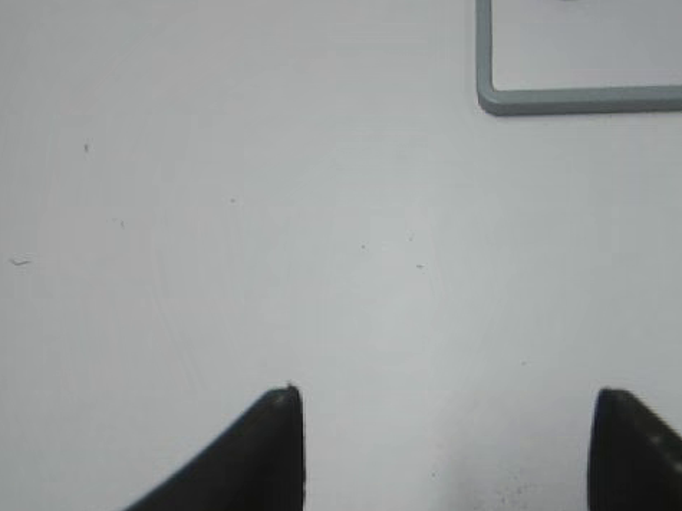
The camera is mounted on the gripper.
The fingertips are 19.5 cm off the table.
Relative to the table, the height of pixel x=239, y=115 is 0.0 cm.
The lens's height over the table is 31.9 cm.
